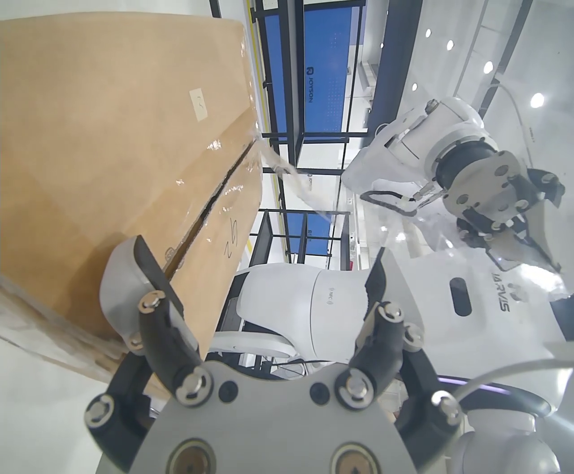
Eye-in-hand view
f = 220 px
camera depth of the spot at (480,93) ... 3.2 m
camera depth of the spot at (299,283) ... 0.5 m
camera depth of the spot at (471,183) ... 0.2 m
